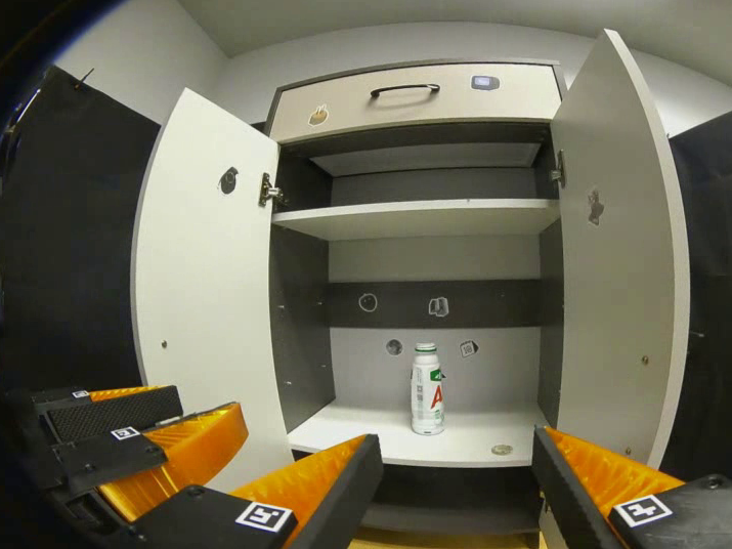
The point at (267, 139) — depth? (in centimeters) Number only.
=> 50.2
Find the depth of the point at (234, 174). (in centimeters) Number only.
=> 43.8
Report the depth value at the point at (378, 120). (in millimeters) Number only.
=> 476
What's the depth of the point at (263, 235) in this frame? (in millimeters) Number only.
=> 516
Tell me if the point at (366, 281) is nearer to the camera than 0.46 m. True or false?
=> False
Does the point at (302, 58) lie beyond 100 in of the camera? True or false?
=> False
